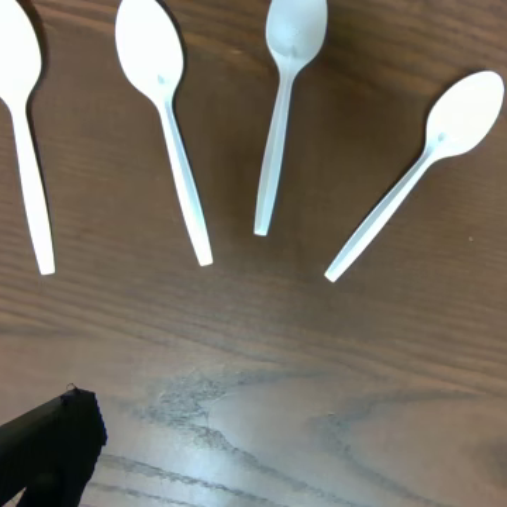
Q1. If you number the objects in this photo along a horizontal line so that the white plastic utensil at (147, 40) gets a smaller number than the spoon at (464, 114), do you start counting from the right or left?
1. left
2. right
A1. 1

Q2. A vertical line starts at the photo's centre and slides sideways. To reach a side edge without ever crossing the spoon at (464, 114), which way should it slide, left or right?
1. right
2. left
A2. 2

Q3. Would packing the white plastic utensil at (147, 40) away shrink the tally of items right of the gripper in the camera's view?
1. yes
2. no
A3. 2

